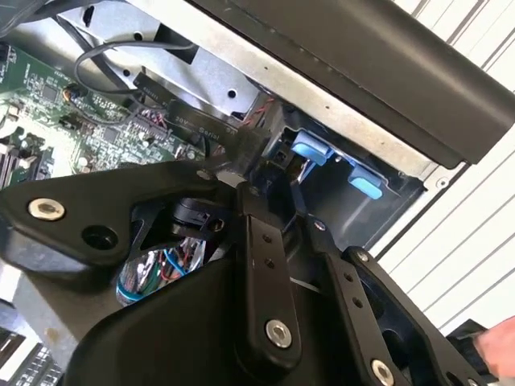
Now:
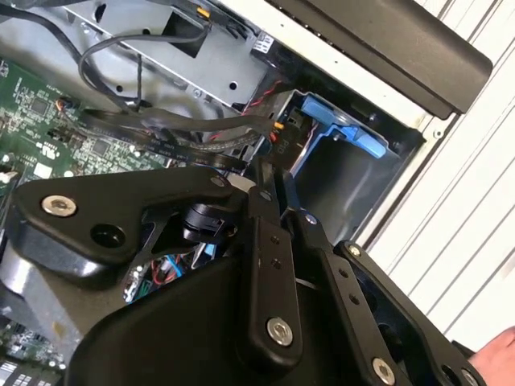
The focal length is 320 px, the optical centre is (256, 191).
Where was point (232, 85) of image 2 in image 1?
[230, 93]
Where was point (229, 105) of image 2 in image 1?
[228, 114]
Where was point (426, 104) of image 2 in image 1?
[430, 152]
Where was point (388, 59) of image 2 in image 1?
[388, 105]
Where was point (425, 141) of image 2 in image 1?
[426, 189]
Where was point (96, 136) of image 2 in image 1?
[105, 123]
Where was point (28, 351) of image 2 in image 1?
hidden
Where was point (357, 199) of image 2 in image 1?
[355, 223]
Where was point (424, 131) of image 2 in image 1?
[426, 180]
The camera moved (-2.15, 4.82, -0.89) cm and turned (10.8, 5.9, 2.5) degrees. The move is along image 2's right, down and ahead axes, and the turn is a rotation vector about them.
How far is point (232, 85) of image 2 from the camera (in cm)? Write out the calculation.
In image 1: (230, 93)
Lens distortion: small
With the camera's turn undone = (230, 93) rotated by (-10.8, -5.9, -2.5) degrees = (195, 157)
Disparity in y = 157 - 85 = 72 px
Pixels from centre = 157 - 191 = -34 px
Depth = (focal length · move down - pixels from centre · move ahead) / disparity = (320 · 4.82 - (-34) · (-0.89)) / 72 = (1542.4 - 30.26) / 72 = 1512.14 / 72 = 21.0 cm
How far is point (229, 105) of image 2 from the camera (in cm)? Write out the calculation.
In image 1: (228, 114)
Lens distortion: small
With the camera's turn undone = (228, 114) rotated by (-10.8, -5.9, -2.5) degrees = (193, 177)
Disparity in y = 177 - 105 = 72 px
Pixels from centre = 177 - 191 = -14 px
Depth = (focal length · move down - pixels from centre · move ahead) / disparity = (320 · 4.82 - (-14) · (-0.89)) / 72 = (1542.4 - 12.46) / 72 = 1529.94 / 72 = 21.2 cm
